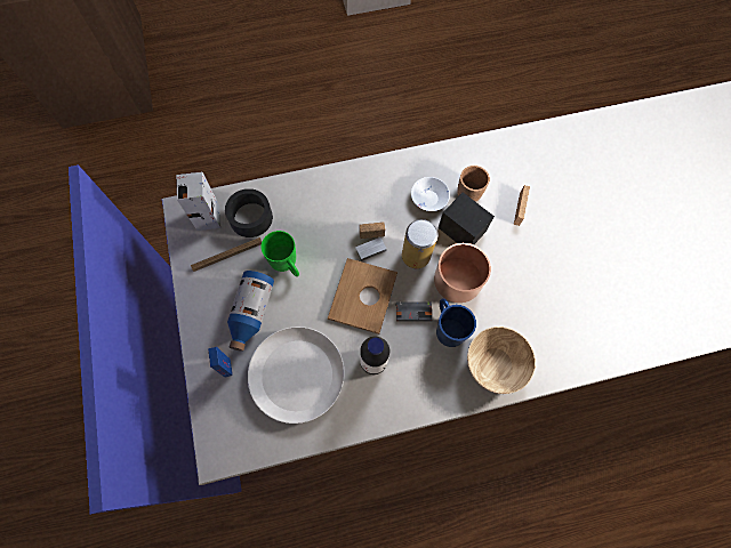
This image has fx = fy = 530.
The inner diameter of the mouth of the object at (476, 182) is 59 mm.
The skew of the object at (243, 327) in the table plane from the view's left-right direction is 77 degrees.
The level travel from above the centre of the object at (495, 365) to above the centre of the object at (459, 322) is 113 mm.
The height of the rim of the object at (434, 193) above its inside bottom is 22 mm.
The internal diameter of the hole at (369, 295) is 45 mm.
